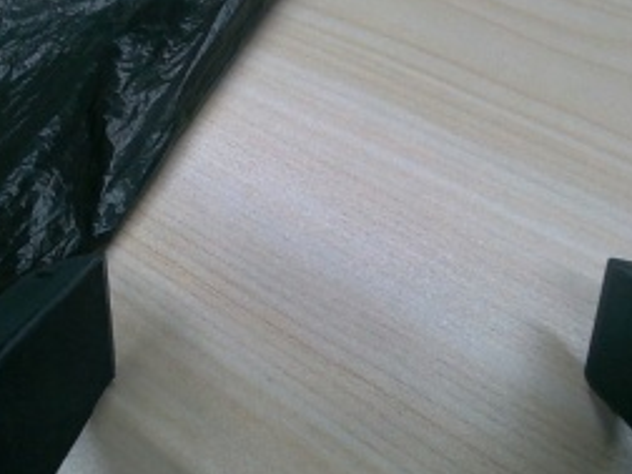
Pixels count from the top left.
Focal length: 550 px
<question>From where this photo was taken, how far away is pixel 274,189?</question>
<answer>0.119 m</answer>
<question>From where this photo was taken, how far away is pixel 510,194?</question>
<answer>0.120 m</answer>
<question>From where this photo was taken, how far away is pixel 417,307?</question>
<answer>0.109 m</answer>
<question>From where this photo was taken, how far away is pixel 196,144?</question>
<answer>0.123 m</answer>
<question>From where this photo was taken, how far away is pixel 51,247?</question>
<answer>0.097 m</answer>
